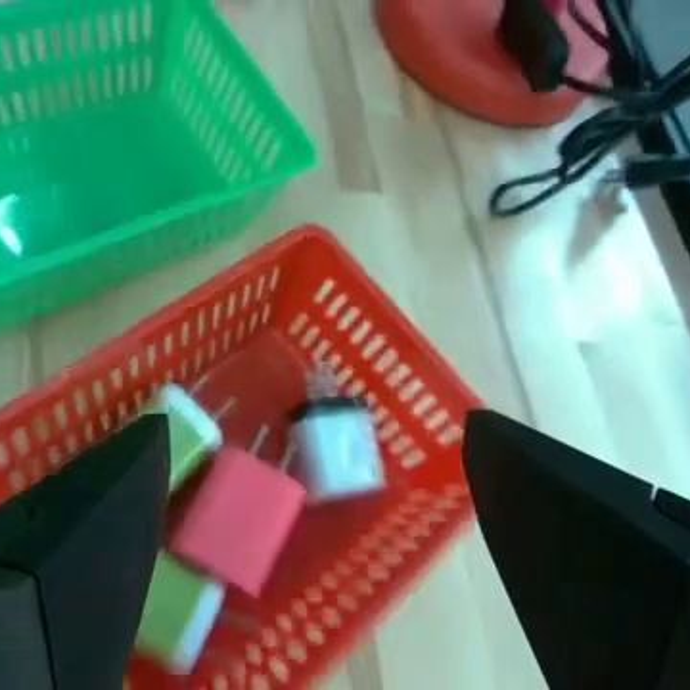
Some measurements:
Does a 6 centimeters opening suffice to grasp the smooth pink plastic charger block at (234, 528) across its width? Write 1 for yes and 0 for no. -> 1
